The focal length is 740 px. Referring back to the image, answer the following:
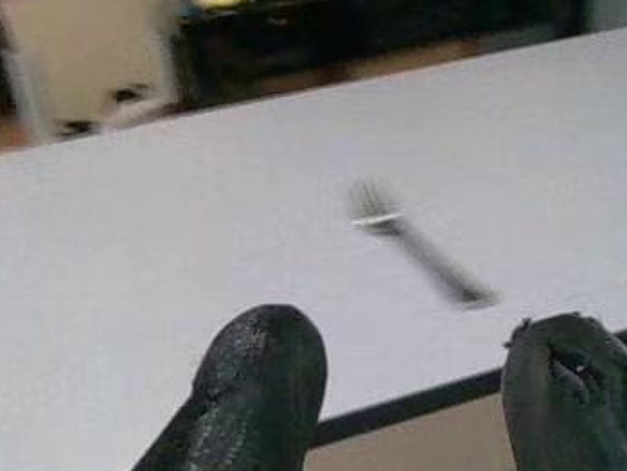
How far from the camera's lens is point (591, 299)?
0.371m

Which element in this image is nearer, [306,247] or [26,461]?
[26,461]

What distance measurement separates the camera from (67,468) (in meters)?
0.315

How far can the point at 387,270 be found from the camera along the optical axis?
0.428 metres

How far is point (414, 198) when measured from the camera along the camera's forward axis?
52.1 centimetres

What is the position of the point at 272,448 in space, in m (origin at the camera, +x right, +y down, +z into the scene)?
(-0.004, 0.020, 0.066)

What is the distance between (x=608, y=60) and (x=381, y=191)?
1.563 feet

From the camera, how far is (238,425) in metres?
0.068

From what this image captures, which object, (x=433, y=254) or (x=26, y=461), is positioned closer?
(x=26, y=461)

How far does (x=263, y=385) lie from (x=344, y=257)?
377 millimetres

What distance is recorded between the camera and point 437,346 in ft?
1.153

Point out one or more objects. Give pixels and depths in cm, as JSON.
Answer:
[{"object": "silver fork", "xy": [415, 239], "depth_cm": 46.1}]

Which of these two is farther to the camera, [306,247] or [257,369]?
[306,247]

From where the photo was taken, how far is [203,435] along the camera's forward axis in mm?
67

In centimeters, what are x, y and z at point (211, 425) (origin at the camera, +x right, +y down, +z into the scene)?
(-1.0, 1.8, 6.8)

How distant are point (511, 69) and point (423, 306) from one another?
583 millimetres

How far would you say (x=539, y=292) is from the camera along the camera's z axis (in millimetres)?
384
